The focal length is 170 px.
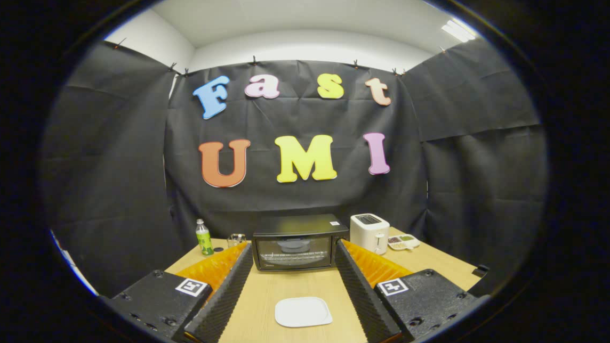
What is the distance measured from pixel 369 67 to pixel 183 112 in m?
1.531

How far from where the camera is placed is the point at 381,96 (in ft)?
3.657

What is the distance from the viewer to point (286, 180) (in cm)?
96.6

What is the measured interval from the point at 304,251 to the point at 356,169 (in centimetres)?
67.6

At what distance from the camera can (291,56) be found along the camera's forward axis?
3.582 feet

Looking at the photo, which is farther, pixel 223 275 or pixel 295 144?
pixel 295 144

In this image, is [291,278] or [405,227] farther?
[405,227]

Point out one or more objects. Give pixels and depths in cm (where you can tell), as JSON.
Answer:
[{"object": "toaster oven", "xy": [299, 242], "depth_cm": 52.8}, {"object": "plate", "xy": [303, 311]}, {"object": "table", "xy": [430, 261]}]

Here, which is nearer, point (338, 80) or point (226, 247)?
point (226, 247)

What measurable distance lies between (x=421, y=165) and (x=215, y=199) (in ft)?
4.630

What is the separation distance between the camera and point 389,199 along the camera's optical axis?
1.045 meters

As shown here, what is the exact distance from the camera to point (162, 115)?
29.31 inches

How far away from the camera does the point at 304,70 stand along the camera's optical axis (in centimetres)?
105.5

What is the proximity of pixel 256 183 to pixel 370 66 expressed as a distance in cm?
148.7

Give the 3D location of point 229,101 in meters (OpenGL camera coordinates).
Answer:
(-0.481, 0.524, -0.947)

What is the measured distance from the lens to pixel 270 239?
0.516 m

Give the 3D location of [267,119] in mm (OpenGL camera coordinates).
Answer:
(-224, 372, -992)

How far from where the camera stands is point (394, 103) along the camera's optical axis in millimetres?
1105
